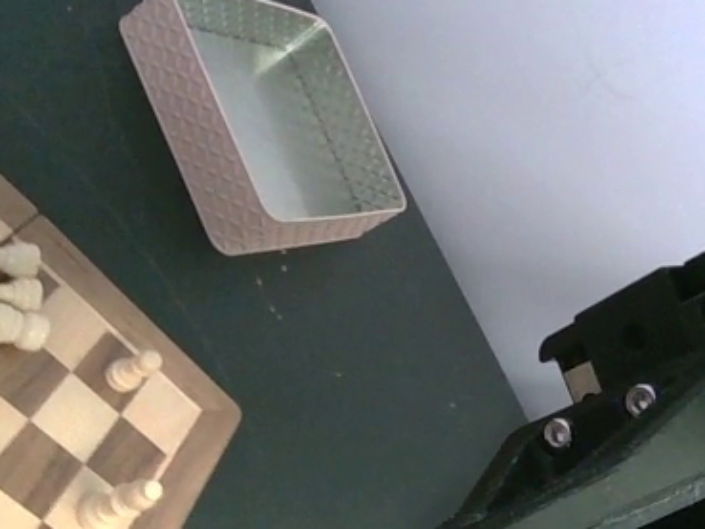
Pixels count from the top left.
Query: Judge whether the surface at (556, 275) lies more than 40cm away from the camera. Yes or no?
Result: yes
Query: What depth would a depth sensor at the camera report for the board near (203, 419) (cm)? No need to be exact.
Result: It's about 40cm away.
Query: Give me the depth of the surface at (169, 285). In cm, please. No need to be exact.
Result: Roughly 45cm.
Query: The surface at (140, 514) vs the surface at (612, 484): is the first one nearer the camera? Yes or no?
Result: no
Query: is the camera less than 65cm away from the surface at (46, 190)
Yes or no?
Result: yes
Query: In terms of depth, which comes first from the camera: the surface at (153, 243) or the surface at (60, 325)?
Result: It looks like the surface at (60, 325) is nearer.
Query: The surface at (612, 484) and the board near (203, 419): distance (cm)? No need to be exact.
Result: Roughly 32cm.
